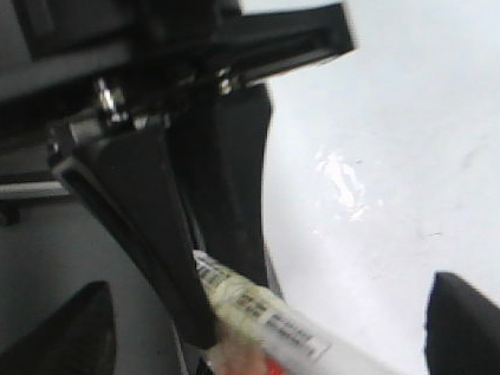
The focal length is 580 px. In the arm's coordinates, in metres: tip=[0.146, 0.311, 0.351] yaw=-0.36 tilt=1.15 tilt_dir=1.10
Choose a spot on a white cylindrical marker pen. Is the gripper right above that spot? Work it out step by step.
White cylindrical marker pen: pixel (306, 348)
Going straight down, the gripper lands at: (262, 355)
Gap right in the image ≈ 0.007 m
Gap up in the image ≈ -0.003 m
Image right, in the arm's axes = (cos(yaw), sin(yaw)) = (cos(-0.36), sin(-0.36)) = (0.936, -0.352)
Image up, in the arm's axes = (-sin(yaw), cos(yaw)) = (0.352, 0.936)
Move = gap right × image right + gap up × image up = 0.007 × (0.936, -0.352) + (-0.003) × (0.352, 0.936) = (0.005, -0.005) m
Goal = tip + move = (0.146, 0.311) + (0.005, -0.005) = (0.151, 0.306) m
Length of the move = √(0.005² + (-0.005)²) = 0.007 m
Lined up (within 0.02 m)? 0.007 < 0.02, so yes
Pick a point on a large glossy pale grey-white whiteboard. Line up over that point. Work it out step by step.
Large glossy pale grey-white whiteboard: pixel (484, 69)
Going straight down, the gripper lands at: (262, 355)
Gap right in the image ≈ 0.172 m
Gap up in the image ≈ 0.258 m
Image right, in the arm's axes = (cos(yaw), sin(yaw)) = (cos(-0.36), sin(-0.36)) = (0.936, -0.352)
Image up, in the arm's axes = (-sin(yaw), cos(yaw)) = (0.352, 0.936)
Move = gap right × image right + gap up × image up = 0.172 × (0.936, -0.352) + 0.258 × (0.352, 0.936) = (0.252, 0.181) m
Goal = tip + move = (0.146, 0.311) + (0.252, 0.181) = (0.398, 0.492) m
Length of the move = √(0.252² + 0.181²) = 0.310 m
Lined up before the move (within 0.02 m)? 0.310 ≥ 0.02, so no
